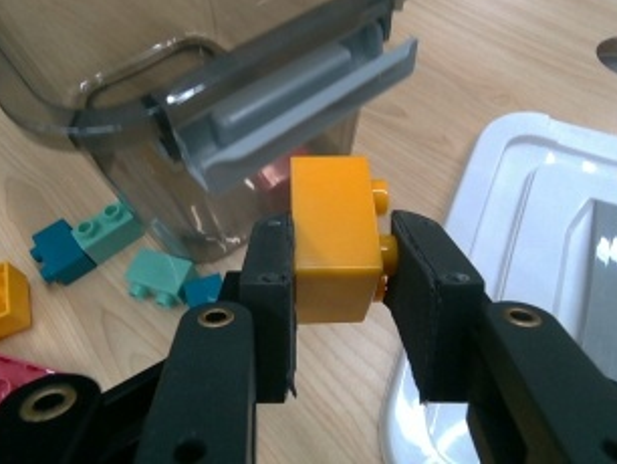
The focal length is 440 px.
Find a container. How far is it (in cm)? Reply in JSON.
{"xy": [196, 77], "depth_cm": 13.4}
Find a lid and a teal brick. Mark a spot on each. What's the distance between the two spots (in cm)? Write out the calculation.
Lid: pixel (591, 222), depth ≈ 23.7 cm
Teal brick: pixel (107, 233), depth ≈ 23.6 cm
Offset across the image ≈ 26.3 cm
Depth offset = 23.7 - 23.6 = 0.1 cm
Straight-line distance = √(offset across the image² + depth offset²) = √(26.3² + 0.1²) = 26.3 cm
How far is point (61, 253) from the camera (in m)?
0.23
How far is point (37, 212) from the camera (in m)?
0.27
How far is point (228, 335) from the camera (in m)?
0.07
